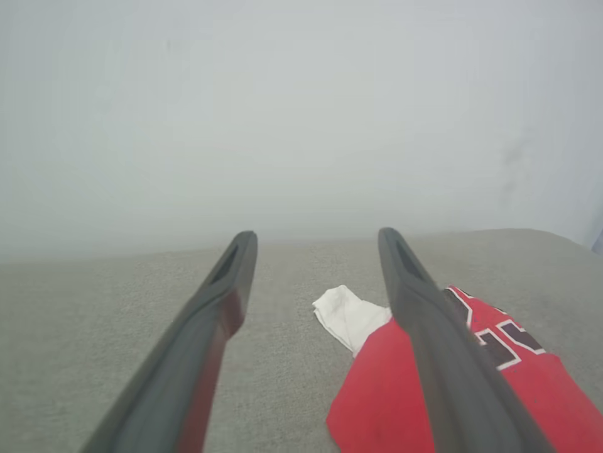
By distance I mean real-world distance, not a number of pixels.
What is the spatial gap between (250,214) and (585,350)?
52.9 cm

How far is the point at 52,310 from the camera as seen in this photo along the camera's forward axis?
31.7 cm

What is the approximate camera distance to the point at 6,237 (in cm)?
53.4

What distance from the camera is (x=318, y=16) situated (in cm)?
47.3

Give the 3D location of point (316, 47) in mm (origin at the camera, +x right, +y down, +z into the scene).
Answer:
(24, -294, 493)

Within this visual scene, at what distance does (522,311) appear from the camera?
0.333m

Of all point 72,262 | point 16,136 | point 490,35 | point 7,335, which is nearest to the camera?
point 7,335

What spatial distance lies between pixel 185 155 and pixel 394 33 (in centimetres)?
41.5

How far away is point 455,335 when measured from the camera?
0.211ft

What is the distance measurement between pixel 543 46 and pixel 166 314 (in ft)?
2.736

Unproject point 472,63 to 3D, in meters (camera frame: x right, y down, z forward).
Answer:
(0.338, -0.324, 0.563)

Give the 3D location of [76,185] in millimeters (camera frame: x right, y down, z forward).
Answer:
(-360, -66, 518)

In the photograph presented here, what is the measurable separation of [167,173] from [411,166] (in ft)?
1.556

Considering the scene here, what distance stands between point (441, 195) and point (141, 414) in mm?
740

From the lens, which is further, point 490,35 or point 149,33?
point 490,35

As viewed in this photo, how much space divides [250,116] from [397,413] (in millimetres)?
471

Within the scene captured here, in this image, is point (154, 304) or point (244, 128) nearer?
point (154, 304)

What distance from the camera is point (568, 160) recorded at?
736mm

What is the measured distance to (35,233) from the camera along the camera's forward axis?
1.772 feet

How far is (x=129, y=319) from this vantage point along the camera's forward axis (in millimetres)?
307

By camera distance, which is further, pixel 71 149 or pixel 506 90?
pixel 506 90

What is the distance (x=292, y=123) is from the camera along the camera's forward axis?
542 mm

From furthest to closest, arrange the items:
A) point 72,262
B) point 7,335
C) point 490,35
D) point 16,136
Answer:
1. point 490,35
2. point 16,136
3. point 72,262
4. point 7,335
